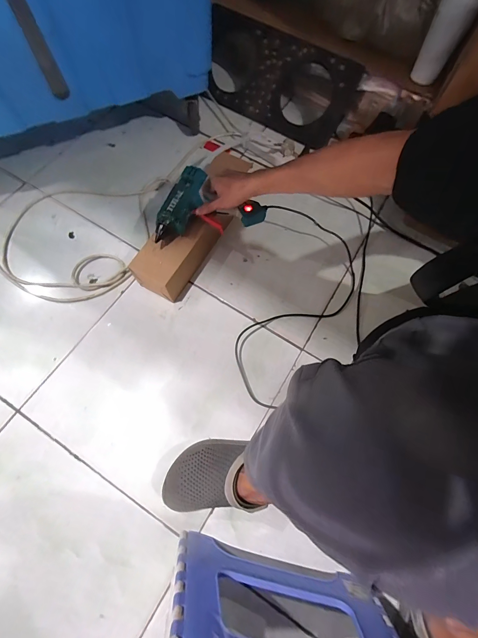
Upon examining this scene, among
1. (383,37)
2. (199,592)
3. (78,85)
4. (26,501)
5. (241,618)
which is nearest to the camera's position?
(199,592)

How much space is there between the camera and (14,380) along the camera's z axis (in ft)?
1.854

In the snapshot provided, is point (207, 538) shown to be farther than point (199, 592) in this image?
Yes

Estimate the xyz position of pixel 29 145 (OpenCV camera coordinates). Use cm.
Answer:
(-54.5, -45.1, 75.1)

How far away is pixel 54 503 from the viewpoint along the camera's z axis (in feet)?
1.631

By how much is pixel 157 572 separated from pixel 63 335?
463mm

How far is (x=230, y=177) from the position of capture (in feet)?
1.787

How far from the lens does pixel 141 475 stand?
0.521 metres

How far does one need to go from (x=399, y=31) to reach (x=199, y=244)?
0.726 meters

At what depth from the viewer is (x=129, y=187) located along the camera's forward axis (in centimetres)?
73.5

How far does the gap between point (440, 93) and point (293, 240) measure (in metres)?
0.489

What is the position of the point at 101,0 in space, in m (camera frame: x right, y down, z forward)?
(-0.244, -0.564, 0.513)

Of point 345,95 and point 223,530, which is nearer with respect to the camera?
point 223,530

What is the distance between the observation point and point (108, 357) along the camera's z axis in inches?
23.31

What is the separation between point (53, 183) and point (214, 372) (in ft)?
2.034

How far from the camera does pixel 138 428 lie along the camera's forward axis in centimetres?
55.3

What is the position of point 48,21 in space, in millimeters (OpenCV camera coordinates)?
(-334, -521, 507)

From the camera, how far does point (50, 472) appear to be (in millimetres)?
511

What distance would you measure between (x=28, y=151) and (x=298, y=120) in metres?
0.775

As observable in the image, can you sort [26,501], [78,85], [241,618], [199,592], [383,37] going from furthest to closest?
1. [383,37]
2. [78,85]
3. [26,501]
4. [241,618]
5. [199,592]

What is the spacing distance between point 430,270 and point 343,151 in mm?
207

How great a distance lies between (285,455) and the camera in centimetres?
13.6

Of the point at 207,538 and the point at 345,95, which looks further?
the point at 345,95
